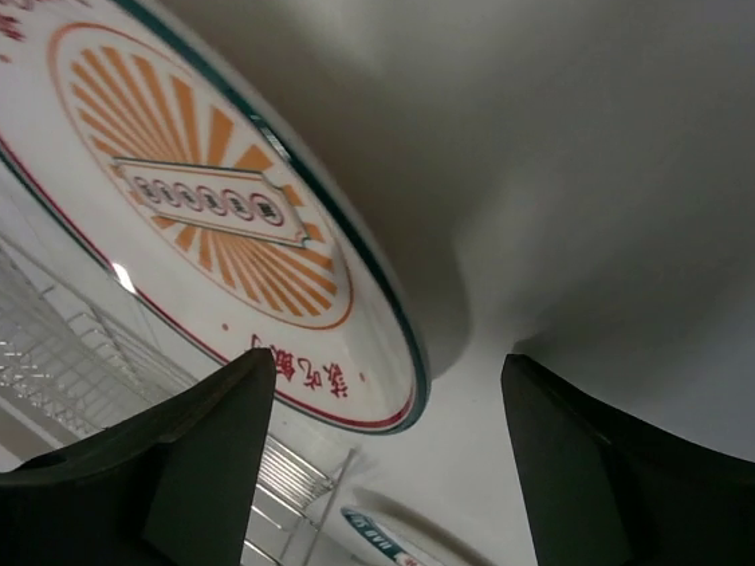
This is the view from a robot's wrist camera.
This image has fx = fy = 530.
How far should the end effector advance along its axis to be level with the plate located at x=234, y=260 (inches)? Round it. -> roughly 2 inches
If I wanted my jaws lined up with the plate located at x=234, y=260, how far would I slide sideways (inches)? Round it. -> left 2 inches
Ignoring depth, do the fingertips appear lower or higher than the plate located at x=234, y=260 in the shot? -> lower
